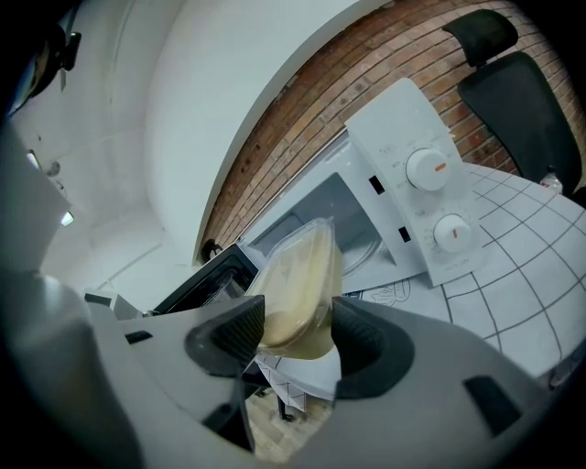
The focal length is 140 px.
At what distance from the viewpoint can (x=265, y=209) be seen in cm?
25.5

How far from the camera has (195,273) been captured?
257 millimetres

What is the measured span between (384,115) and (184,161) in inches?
49.33

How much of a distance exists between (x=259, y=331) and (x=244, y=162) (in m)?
0.886

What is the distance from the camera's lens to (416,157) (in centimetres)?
9.3

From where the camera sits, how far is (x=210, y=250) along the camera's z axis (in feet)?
2.466

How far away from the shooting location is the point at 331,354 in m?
0.184

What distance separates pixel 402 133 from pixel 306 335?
18.7 centimetres

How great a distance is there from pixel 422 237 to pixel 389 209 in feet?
0.177

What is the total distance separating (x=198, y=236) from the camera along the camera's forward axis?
1.379 metres

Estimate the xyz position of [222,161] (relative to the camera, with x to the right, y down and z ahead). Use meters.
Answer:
(-0.403, -0.381, 0.661)

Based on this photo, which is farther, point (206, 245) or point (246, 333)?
point (206, 245)

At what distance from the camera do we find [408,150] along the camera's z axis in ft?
0.316

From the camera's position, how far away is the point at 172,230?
5.905ft

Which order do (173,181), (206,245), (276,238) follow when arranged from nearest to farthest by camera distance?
(276,238)
(206,245)
(173,181)

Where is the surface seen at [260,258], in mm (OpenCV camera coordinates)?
(-96, 74, 360)

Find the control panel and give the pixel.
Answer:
(430, 197)

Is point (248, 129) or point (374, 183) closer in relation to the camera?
point (374, 183)
